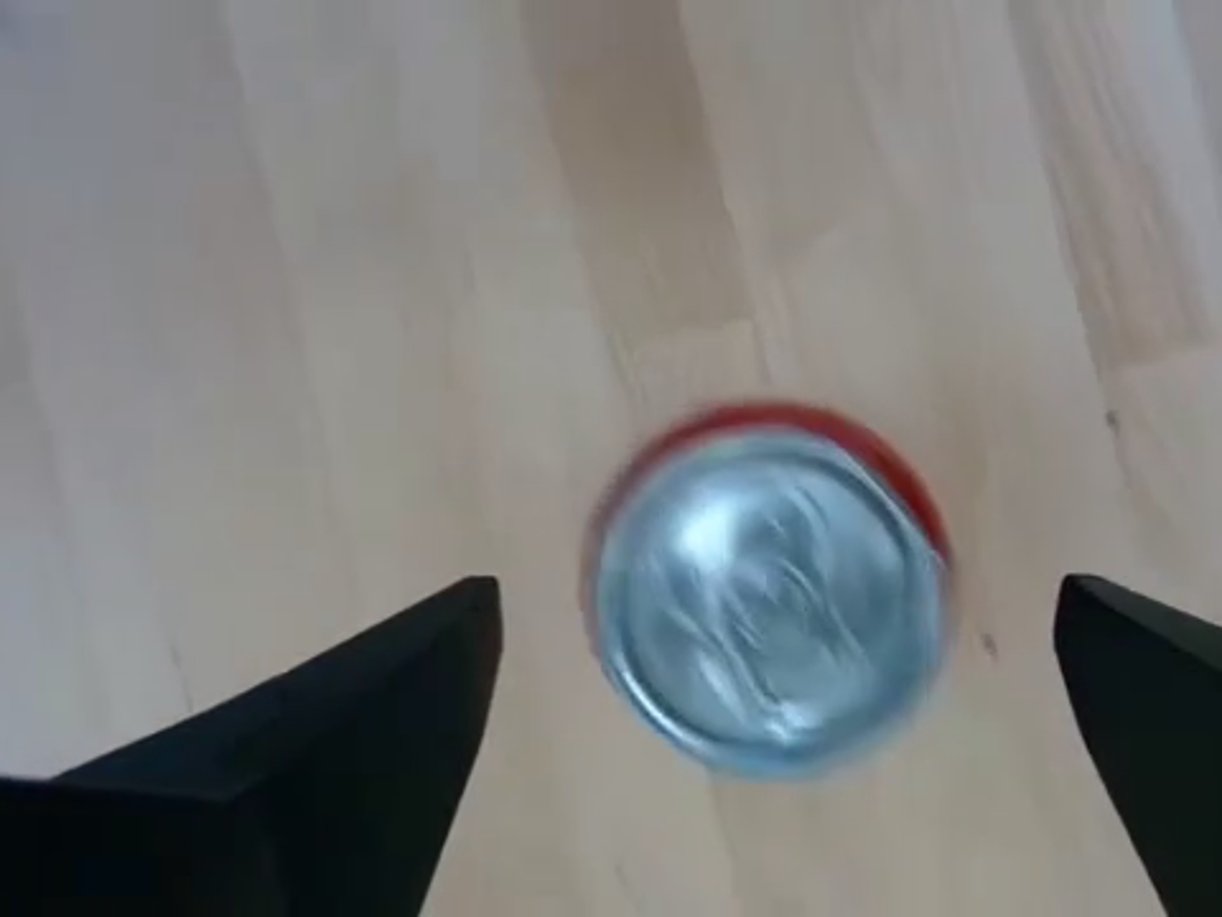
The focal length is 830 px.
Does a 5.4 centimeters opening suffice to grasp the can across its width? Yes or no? no
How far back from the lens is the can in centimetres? approx. 23.8 centimeters
